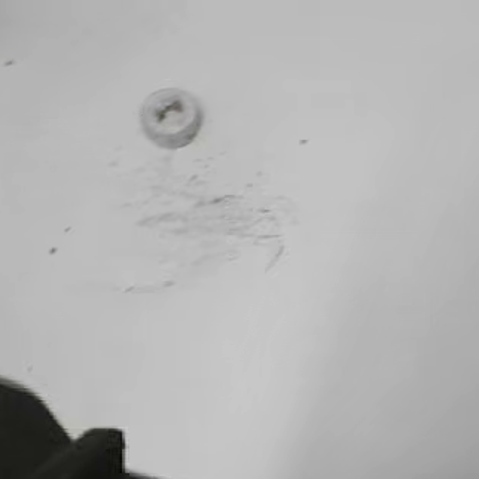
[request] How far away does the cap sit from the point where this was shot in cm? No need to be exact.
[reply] I'd estimate 38 cm.
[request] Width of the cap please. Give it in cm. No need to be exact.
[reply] About 3 cm across.
